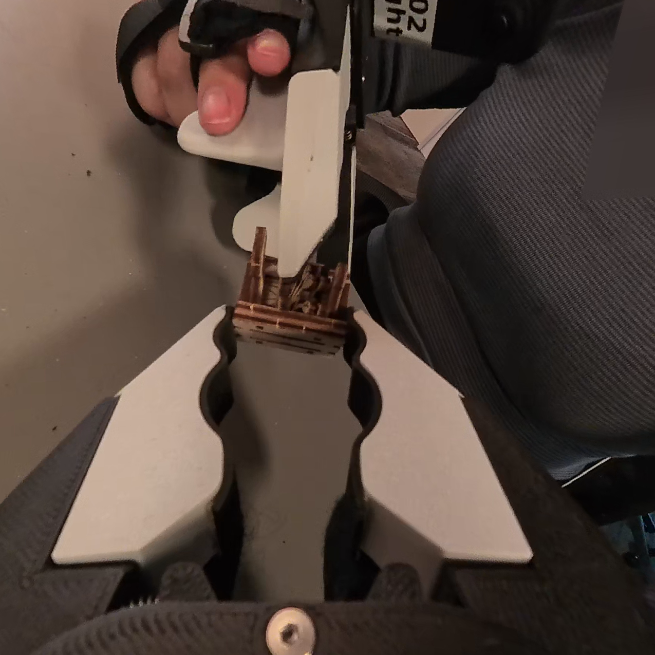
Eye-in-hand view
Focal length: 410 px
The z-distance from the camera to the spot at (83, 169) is 7.2 inches.
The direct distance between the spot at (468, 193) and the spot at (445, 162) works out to 1.7 inches.
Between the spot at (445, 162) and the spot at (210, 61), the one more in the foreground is the spot at (210, 61).
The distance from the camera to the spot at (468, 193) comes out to 12.8 inches.
